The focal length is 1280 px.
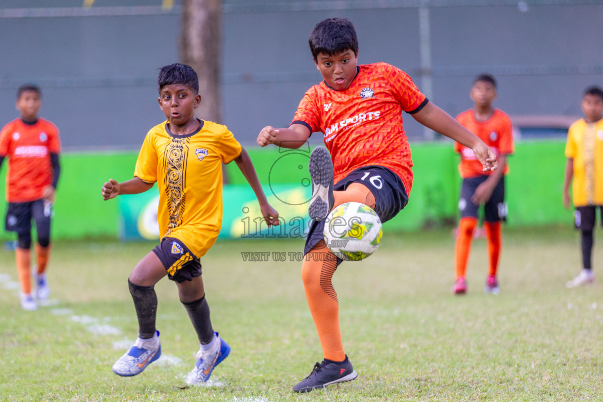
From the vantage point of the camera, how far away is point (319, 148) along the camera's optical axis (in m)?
6.39

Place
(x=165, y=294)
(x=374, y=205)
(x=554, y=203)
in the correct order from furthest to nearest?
(x=554, y=203), (x=165, y=294), (x=374, y=205)

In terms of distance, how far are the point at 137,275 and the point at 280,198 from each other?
50.0ft

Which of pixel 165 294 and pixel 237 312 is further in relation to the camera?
pixel 165 294

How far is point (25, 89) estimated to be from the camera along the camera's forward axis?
13.6 meters

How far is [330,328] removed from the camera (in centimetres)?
691

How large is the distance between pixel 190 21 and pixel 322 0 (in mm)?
10572

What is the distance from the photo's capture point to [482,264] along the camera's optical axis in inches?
691

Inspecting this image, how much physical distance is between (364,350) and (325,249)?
2238mm

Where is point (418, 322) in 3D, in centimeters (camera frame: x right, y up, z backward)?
(96, -100, -1051)

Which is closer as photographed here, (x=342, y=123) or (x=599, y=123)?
(x=342, y=123)

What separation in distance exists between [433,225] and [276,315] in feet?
41.8

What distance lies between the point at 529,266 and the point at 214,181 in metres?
9.87

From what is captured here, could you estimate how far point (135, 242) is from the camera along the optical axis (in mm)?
22625

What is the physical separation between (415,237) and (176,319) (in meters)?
12.1

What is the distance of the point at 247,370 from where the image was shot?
26.0 ft

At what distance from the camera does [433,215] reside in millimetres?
24094

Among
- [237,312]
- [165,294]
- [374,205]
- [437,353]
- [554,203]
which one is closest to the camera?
[374,205]

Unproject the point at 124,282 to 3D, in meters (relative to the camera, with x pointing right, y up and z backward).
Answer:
(-2.23, -1.02, -16.12)

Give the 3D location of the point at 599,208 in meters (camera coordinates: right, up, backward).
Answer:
(3.43, -0.09, -14.78)

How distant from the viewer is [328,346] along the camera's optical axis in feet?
22.6

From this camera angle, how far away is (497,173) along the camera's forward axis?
13.2 metres

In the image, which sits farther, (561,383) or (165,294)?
(165,294)
